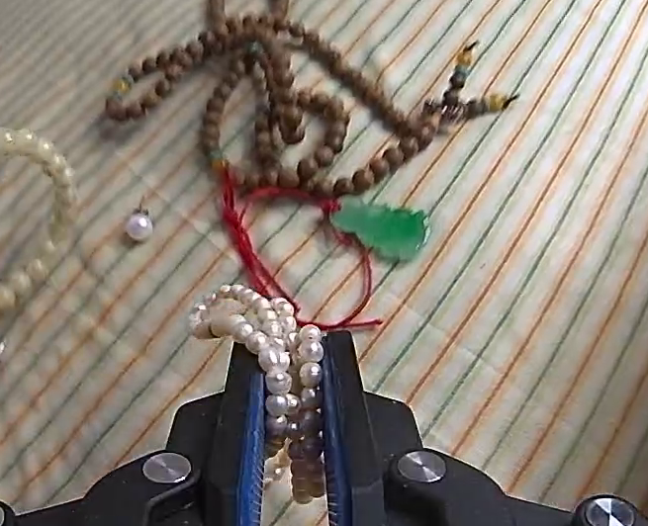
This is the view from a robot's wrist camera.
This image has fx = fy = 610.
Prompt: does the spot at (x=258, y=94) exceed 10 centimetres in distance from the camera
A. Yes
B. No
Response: A

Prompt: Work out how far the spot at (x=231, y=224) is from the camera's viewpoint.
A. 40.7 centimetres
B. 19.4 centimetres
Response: B

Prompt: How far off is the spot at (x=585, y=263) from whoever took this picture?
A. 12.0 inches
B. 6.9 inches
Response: B

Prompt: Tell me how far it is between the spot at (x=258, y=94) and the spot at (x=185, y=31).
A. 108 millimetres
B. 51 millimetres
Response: B

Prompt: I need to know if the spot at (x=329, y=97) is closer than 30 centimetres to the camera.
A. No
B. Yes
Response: B

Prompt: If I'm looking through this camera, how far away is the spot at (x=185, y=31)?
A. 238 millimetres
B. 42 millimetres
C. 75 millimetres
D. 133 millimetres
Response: A

